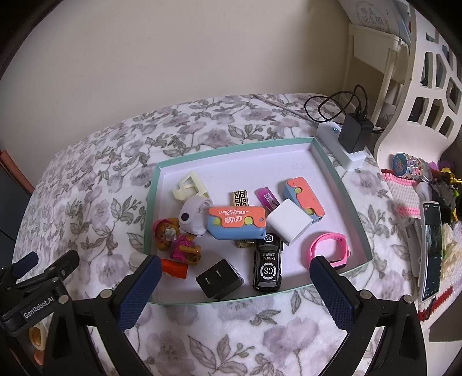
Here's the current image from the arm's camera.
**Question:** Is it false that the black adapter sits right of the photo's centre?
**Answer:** no

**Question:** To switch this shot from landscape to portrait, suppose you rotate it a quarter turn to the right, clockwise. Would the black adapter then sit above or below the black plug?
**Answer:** below

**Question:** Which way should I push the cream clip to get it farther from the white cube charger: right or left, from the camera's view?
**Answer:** left

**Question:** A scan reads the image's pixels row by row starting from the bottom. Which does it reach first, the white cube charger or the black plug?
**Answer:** the black plug

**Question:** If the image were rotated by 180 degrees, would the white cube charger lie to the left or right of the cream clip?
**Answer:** left

